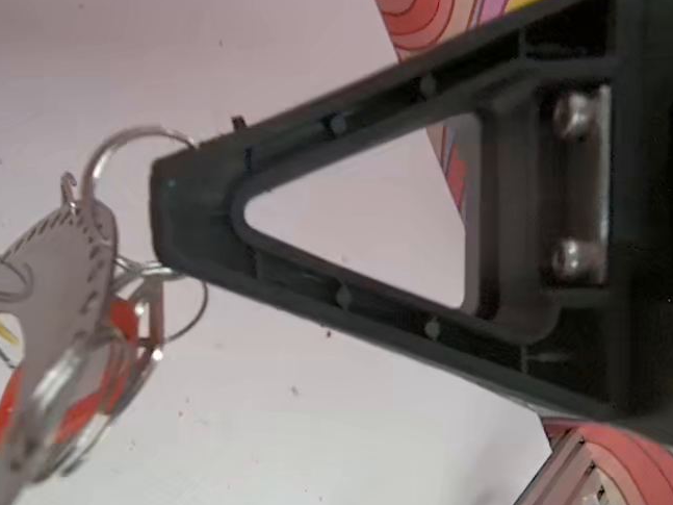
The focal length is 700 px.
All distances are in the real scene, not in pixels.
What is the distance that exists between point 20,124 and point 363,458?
288mm

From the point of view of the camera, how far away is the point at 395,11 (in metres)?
0.81

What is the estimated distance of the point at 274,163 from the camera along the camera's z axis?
0.12m

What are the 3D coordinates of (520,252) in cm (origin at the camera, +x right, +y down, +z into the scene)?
(3.2, 0.1, 12.1)

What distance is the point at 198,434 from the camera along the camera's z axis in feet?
1.30

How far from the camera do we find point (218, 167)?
0.12 meters

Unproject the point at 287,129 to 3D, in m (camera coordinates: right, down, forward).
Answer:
(-0.007, -0.017, 0.116)

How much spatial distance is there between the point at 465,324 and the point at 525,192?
2.4 cm

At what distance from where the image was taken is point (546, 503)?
641 millimetres

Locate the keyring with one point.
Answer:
[75, 262]

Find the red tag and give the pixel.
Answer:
(7,411)

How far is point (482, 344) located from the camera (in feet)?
0.37

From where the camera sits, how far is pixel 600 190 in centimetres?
11.0

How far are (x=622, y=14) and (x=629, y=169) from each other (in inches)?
0.84

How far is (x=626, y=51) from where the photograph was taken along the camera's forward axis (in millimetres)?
109

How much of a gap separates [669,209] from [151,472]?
0.32m
